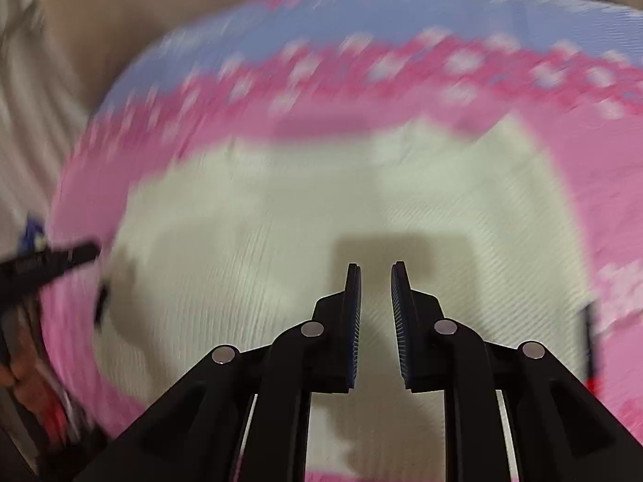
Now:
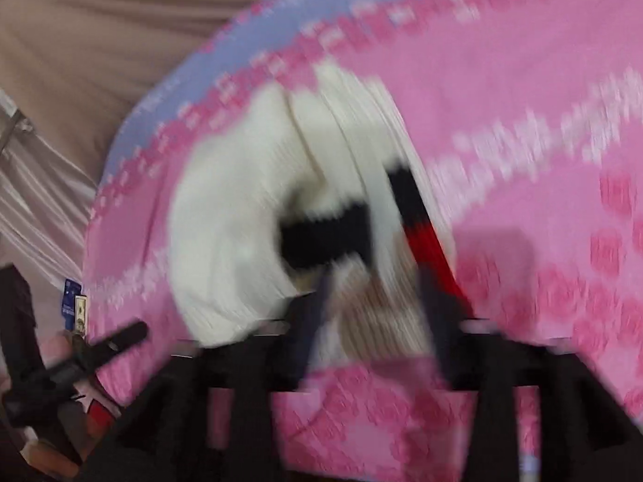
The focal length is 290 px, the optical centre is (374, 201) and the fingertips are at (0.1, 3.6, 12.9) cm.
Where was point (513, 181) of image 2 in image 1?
[630, 323]
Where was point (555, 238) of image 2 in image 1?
[641, 377]
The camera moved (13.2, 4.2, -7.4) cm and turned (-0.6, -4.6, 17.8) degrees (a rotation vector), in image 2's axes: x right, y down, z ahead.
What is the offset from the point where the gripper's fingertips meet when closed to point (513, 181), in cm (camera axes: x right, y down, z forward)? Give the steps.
In image 1: (630, 323)
Lens distortion: too large to triangulate
Depth by eye ≈ 20.1 cm
Right of the camera ≈ 10.5 cm
Down from the camera ≈ -1.5 cm
From the fingertips = (right, down, depth) − fingertips = (10.5, -1.5, 20.1) − (0.1, 3.6, 12.9) = (10.4, -5.1, 7.2) cm
Is that point where the fingertips would close? no
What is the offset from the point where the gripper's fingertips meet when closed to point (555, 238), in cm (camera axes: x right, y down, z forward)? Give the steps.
In image 1: (641, 377)
Lens distortion: too large to triangulate
Depth by eye ≈ 17.5 cm
Right of the camera ≈ 12.8 cm
Down from the camera ≈ 2.6 cm
From the fingertips = (right, down, depth) − fingertips = (12.8, 2.6, 17.5) − (0.1, 3.6, 12.9) = (12.7, -1.0, 4.6) cm
Is that point where the fingertips would close? no
